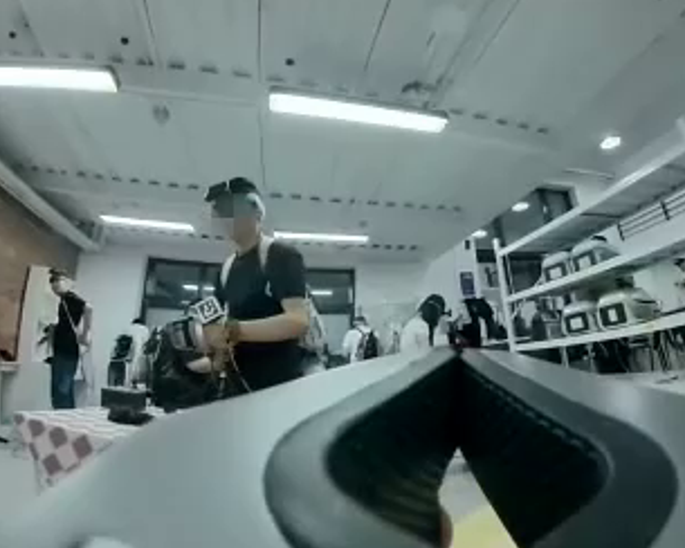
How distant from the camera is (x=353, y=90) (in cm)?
228.1

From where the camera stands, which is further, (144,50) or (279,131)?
(279,131)

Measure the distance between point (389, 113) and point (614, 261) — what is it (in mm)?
1756

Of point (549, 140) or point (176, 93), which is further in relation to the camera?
point (549, 140)

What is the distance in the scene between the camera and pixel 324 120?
260.7cm

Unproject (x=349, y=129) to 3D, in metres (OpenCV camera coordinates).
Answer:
(0.014, -1.203, 2.708)

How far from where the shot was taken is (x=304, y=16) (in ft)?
5.486

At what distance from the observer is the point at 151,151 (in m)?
3.180

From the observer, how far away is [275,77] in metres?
2.187

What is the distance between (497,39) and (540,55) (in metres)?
0.379

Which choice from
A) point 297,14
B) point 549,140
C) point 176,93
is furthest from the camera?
point 549,140

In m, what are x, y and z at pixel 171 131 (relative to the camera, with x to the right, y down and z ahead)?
(-1.578, -1.161, 2.850)

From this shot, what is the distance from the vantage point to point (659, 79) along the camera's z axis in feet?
4.618

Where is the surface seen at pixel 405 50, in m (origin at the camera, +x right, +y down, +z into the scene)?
(0.340, -1.436, 1.854)

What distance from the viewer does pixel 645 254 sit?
147.9 centimetres

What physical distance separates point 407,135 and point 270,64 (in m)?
1.303

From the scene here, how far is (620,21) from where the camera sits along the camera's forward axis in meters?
1.271

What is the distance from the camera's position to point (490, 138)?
247.7cm

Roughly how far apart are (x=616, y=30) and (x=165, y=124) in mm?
3678

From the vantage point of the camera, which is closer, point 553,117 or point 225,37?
point 225,37

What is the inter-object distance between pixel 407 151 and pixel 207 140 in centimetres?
185.6

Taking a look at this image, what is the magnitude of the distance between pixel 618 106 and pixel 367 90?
204.5 centimetres

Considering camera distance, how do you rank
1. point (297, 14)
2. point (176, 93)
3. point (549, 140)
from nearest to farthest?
1. point (297, 14)
2. point (176, 93)
3. point (549, 140)
